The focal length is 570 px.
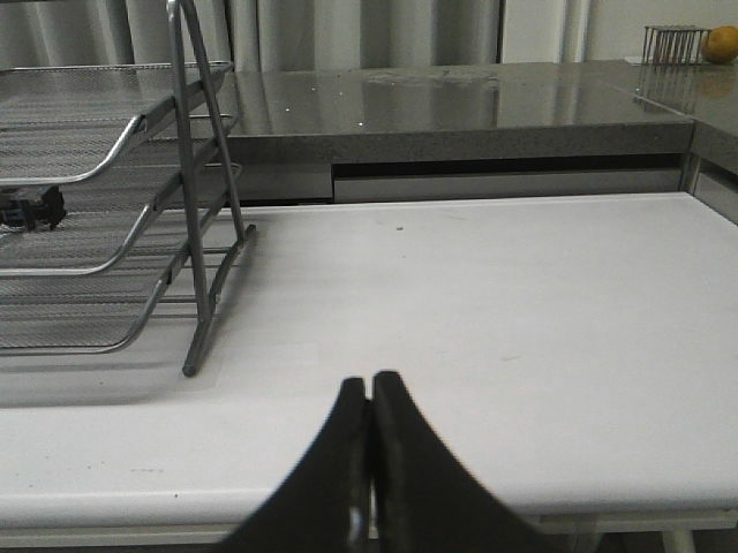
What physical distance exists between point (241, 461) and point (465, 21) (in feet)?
3.420

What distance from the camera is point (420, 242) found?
0.646m

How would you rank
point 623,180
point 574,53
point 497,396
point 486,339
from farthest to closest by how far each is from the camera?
1. point 574,53
2. point 623,180
3. point 486,339
4. point 497,396

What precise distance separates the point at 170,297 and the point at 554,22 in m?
0.949

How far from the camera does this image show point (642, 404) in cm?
39.3

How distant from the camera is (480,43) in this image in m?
1.158

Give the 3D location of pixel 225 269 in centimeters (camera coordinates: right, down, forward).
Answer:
(-13.6, 0.6, 55.0)

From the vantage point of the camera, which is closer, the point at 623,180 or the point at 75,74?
the point at 75,74

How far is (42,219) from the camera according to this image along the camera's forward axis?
440mm

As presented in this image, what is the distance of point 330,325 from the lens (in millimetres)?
498

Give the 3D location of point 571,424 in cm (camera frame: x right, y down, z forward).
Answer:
(13.6, 10.7, 37.9)

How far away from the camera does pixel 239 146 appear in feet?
2.389

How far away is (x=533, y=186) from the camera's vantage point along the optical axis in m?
0.758

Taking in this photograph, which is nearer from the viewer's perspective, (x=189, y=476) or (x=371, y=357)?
(x=189, y=476)

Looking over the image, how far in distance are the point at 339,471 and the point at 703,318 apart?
0.504m

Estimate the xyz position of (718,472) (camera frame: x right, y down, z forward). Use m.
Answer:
(0.209, 0.124, 0.338)

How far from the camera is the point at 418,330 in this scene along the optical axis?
1.597 feet

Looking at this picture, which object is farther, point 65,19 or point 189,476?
point 65,19

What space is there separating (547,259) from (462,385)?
0.769 feet

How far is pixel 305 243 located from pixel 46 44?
0.902 m

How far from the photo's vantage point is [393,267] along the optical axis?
1.948 ft

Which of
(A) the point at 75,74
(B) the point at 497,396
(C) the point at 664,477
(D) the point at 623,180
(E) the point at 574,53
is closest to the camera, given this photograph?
(C) the point at 664,477

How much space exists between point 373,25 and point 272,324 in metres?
0.877
